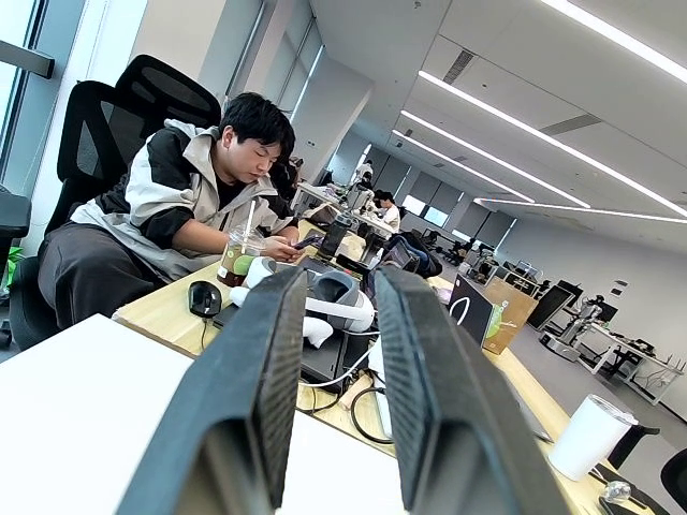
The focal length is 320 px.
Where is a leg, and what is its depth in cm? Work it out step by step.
Pixel: (89, 274)
Endpoints: (44, 295), (124, 248)
Span in the image = sqrt((124 - 44)**2 + (295 - 248)**2) = 93 px
Actual span ~ 21.5 cm
Depth = focal length * actual span / span in the image = 320 * 21.5 / 93 = 74.0 cm
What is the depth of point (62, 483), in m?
0.29
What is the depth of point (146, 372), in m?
0.45
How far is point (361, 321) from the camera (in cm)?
74.8
